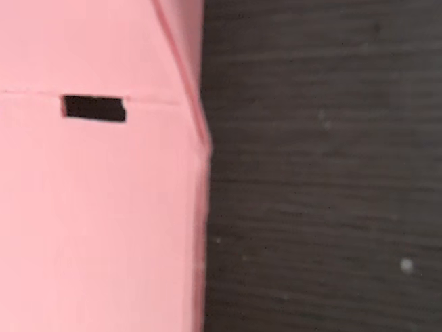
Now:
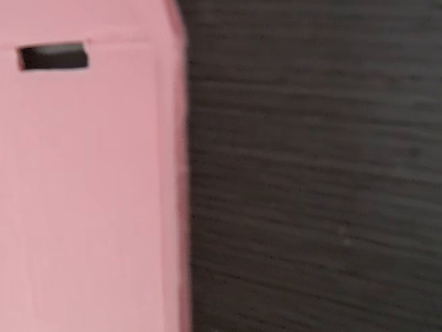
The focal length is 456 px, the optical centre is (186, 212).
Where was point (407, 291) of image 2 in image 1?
[386, 161]
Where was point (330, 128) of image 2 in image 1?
[301, 21]
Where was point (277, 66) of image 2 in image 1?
out of view
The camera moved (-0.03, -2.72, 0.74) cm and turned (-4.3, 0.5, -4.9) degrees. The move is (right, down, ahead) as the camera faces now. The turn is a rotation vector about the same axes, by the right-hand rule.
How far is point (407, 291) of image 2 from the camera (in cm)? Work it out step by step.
In image 1: (386, 161)
Lens distortion: small, but non-square pixels can throw off triangulation
Depth ≈ 8.5 cm
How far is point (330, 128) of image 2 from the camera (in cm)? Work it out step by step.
In image 1: (301, 21)
Lens distortion: small, but non-square pixels can throw off triangulation
Depth ≈ 8.3 cm
